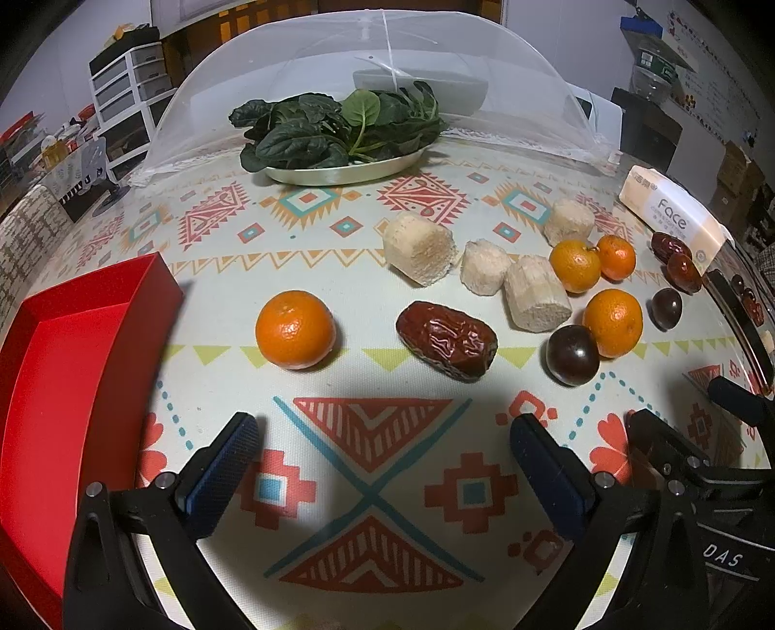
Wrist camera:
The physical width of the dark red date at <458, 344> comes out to 24 mm.
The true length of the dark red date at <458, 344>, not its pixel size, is 43 mm.
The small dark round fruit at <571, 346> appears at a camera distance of 112 mm.
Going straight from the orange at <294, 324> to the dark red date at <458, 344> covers 63 mm.
